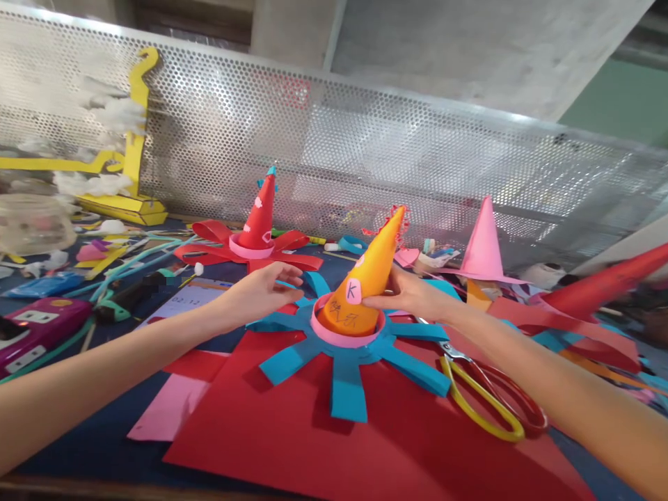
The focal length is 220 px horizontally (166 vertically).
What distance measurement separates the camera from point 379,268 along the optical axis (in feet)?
0.91

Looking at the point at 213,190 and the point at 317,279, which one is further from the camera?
the point at 213,190

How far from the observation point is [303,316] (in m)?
0.35

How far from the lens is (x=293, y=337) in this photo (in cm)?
30.8

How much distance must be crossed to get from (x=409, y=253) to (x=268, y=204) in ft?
1.49

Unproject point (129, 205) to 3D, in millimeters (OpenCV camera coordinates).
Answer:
(-486, -141, 486)

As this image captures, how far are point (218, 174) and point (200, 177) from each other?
13.1 cm

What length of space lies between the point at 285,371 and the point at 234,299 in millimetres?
131

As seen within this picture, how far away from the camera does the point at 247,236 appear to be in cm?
45.7

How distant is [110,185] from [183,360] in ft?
1.78

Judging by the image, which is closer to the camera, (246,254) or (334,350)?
(334,350)

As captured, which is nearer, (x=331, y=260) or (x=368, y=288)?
(x=368, y=288)

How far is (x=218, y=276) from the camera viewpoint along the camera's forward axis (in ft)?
1.34

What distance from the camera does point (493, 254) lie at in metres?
0.57

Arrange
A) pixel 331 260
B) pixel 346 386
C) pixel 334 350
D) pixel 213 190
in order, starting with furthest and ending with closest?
pixel 213 190, pixel 331 260, pixel 334 350, pixel 346 386

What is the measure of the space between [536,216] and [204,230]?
2.927ft

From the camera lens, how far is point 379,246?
271 millimetres

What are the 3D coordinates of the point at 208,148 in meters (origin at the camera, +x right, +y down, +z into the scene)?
(-0.773, -0.834, 1.292)

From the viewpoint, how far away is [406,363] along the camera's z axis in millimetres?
307

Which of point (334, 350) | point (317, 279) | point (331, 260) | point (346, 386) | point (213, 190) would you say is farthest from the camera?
point (213, 190)

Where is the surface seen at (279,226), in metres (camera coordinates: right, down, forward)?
(-0.166, -0.097, 0.656)

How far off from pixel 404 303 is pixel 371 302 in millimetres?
40

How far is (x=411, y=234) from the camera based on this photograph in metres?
0.71
